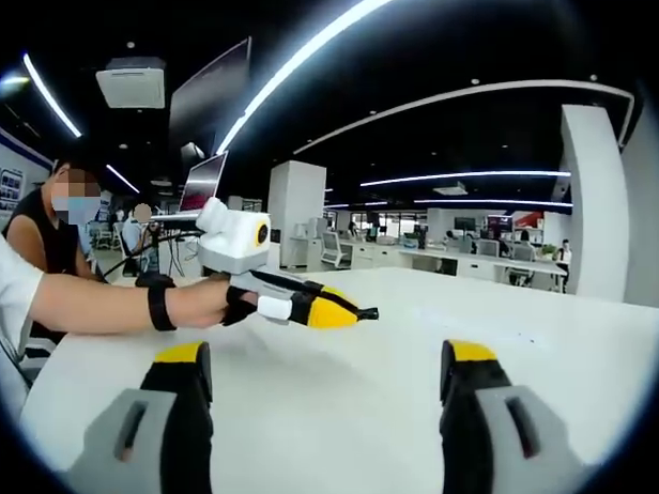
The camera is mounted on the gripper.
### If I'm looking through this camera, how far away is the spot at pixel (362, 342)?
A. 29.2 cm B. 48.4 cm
A.

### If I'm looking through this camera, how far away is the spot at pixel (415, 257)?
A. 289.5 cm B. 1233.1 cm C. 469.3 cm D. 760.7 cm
A.

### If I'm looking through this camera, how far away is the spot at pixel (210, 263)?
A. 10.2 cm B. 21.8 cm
B.

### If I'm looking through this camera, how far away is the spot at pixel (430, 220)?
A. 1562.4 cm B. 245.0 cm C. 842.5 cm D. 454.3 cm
D.

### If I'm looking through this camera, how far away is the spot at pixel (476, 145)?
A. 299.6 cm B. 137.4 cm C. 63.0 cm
A.

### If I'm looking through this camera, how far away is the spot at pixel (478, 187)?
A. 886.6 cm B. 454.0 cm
B.

